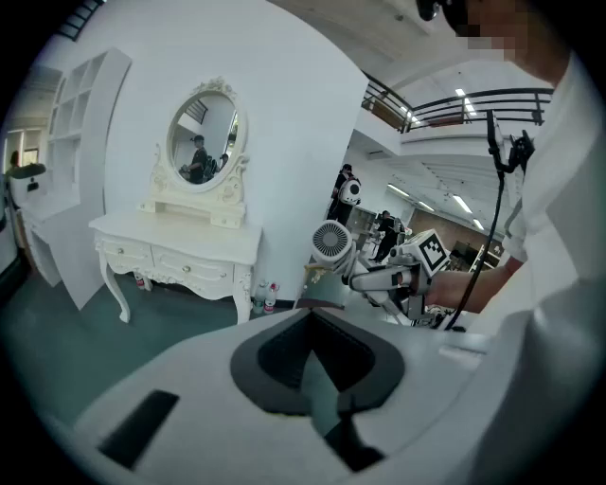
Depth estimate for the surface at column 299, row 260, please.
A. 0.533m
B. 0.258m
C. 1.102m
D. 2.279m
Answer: C.
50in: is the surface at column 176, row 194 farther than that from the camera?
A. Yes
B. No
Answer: B.
